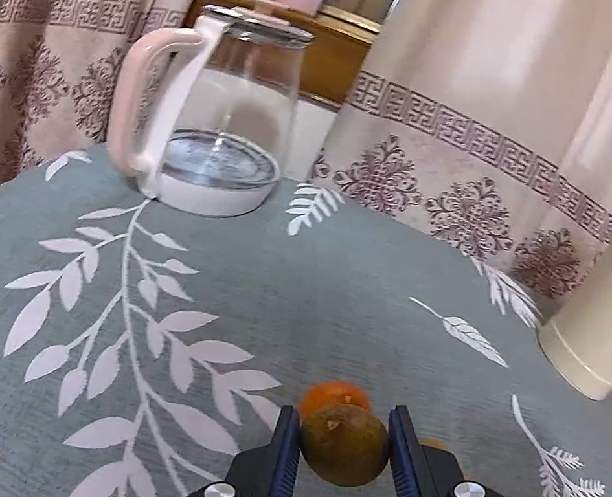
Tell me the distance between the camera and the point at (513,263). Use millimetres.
564 mm

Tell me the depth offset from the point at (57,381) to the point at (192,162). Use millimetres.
192 mm

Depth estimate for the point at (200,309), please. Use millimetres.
253 mm

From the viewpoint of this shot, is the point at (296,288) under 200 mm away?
nope

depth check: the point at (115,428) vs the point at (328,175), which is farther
the point at (328,175)

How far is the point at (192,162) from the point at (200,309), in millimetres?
165 mm

